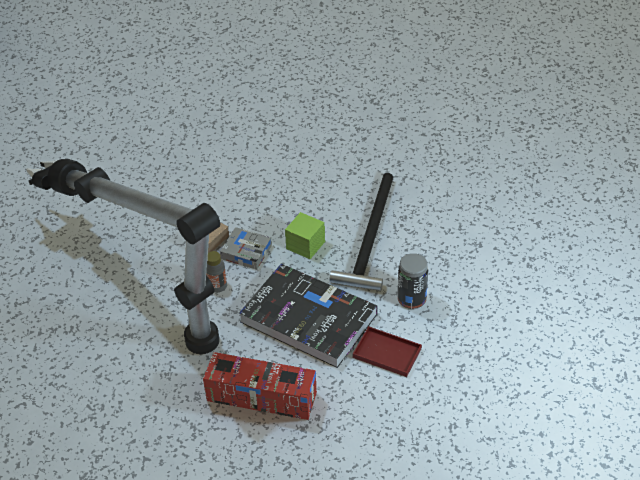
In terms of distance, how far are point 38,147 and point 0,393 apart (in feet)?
2.397

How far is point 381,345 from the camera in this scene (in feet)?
7.522

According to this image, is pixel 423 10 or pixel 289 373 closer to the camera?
pixel 289 373

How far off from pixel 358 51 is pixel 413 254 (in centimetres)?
84.7

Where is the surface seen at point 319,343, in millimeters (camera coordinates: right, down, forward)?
(-1, 206, 2267)

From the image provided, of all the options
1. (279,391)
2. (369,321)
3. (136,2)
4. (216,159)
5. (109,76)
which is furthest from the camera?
(136,2)

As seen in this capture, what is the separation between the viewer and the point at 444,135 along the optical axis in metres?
2.735

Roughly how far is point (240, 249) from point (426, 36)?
2.979ft

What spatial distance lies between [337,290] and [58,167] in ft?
2.088

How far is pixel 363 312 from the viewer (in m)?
2.319

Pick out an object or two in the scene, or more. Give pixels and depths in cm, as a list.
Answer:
- jar (412, 281): 229.3 cm

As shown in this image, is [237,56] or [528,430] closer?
[528,430]

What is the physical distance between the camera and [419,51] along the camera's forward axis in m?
2.967

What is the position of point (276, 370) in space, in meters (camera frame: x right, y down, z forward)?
(-0.083, 0.248, 2.169)

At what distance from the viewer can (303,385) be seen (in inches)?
84.36

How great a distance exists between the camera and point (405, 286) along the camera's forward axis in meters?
2.311

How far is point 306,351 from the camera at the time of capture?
228.5 cm

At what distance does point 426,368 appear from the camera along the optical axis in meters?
2.253
